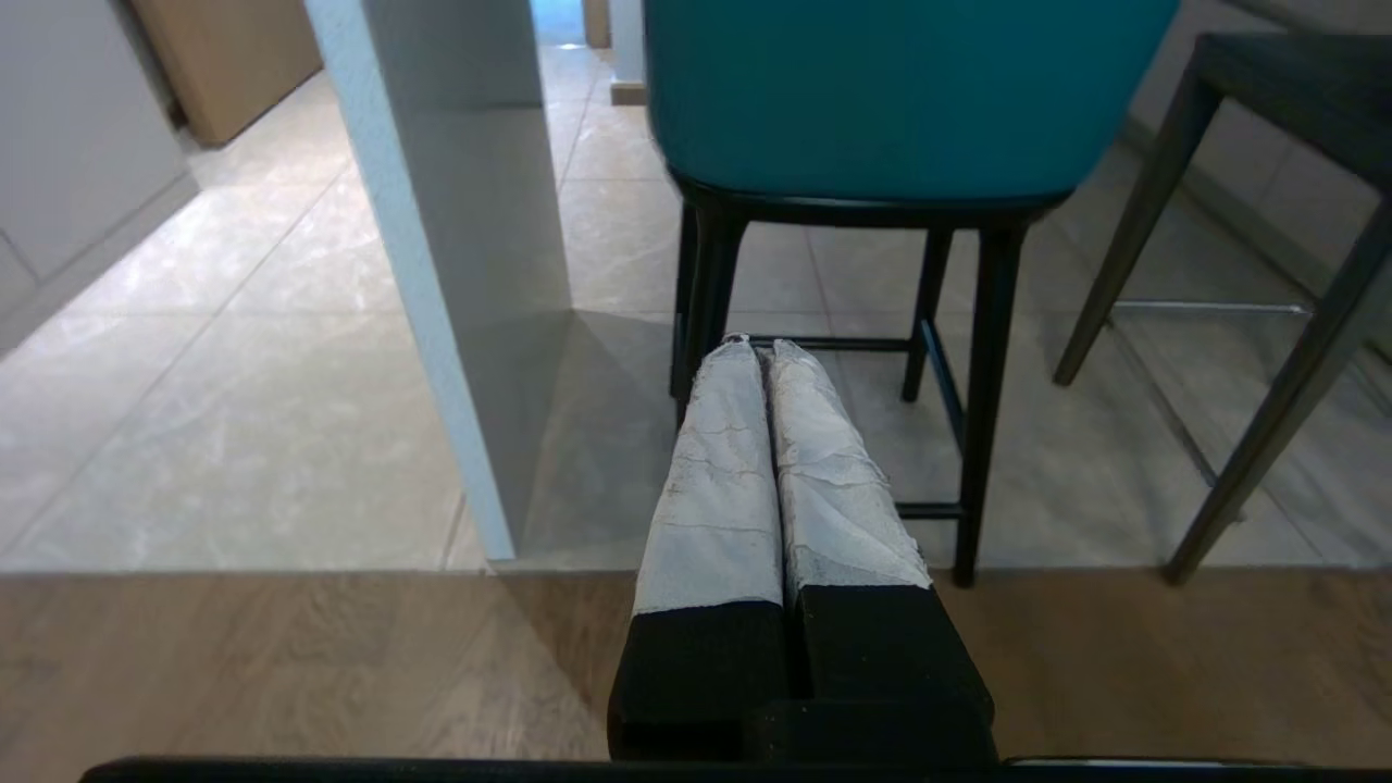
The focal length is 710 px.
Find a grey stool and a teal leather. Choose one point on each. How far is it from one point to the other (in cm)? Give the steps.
Grey stool: pixel (1312, 79), depth ≈ 80.0 cm
Teal leather: pixel (829, 99), depth ≈ 53.1 cm
Gap in the image plane ≈ 62.0 cm
Depth gap = 80.0 − 53.1 = 26.9 cm
Straight-line distance = √(gap in the image plane² + depth gap²) = √(62.0² + 26.9²) = 67.6 cm
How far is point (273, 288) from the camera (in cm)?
153.6
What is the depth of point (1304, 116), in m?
0.764
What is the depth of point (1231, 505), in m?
0.883
